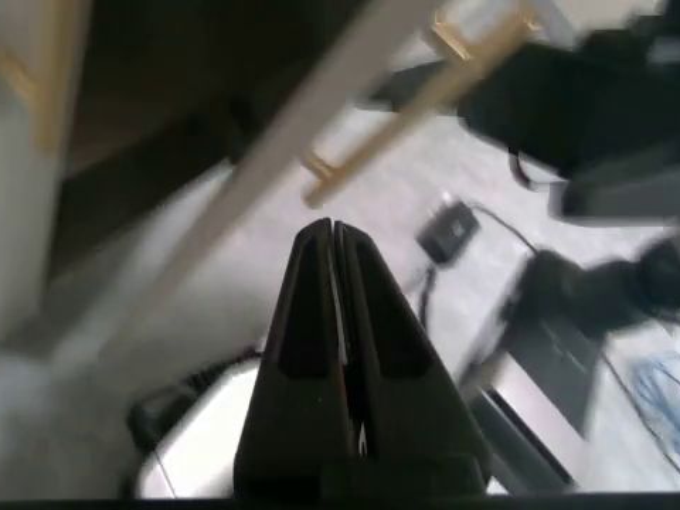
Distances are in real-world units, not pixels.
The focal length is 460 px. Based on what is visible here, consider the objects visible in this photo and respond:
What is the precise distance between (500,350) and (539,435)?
86 mm

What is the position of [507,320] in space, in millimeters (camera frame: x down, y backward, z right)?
(75, -540, 188)

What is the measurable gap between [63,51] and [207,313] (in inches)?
25.38

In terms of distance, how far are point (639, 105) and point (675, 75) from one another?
0.01m

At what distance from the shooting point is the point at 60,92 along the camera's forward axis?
15.6 cm

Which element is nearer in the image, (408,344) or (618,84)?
(408,344)

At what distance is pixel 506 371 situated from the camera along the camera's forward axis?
465 millimetres

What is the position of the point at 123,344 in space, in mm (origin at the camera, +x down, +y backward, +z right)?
(134, -658, -321)

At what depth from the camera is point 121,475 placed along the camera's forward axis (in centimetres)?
61.5

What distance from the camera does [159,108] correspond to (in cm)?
41.3

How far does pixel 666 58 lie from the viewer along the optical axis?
19.1cm

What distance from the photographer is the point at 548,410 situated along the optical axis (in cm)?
47.8

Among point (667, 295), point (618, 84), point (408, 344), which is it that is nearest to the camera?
point (408, 344)

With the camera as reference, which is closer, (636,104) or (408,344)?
(408,344)

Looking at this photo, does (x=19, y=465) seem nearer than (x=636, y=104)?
No

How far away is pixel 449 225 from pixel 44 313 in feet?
2.98

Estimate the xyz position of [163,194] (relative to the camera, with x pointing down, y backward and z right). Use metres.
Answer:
(-0.082, -0.612, -0.241)

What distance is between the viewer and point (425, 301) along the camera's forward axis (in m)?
1.07

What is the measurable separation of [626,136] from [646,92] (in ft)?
0.06

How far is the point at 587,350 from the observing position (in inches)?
21.77

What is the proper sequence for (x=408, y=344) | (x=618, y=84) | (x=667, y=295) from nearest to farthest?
(x=408, y=344) < (x=618, y=84) < (x=667, y=295)

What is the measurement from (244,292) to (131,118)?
0.46m

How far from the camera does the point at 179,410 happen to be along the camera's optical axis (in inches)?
19.90
